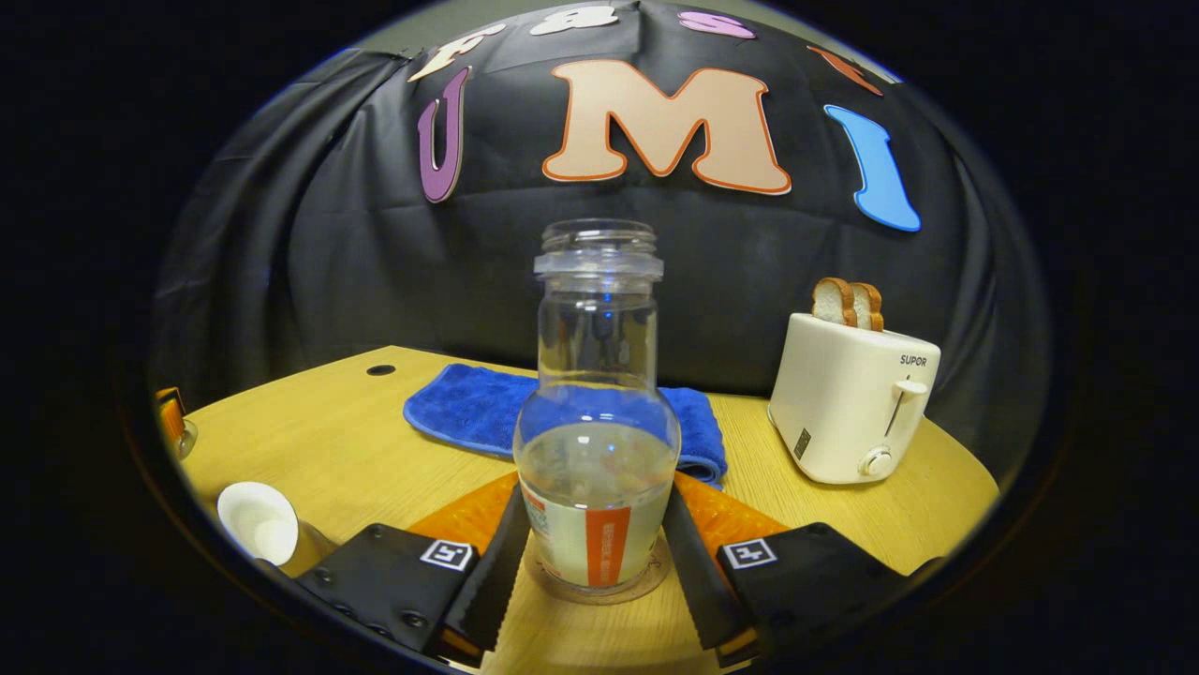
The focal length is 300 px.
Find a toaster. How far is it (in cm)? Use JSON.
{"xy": [855, 371], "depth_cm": 17.0}
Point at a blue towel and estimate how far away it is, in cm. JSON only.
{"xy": [464, 409], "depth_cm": 29.0}
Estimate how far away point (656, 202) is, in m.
0.357
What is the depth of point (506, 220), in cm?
42.0
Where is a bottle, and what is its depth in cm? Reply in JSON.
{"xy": [597, 443], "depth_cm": 8.3}
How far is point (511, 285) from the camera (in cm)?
45.5
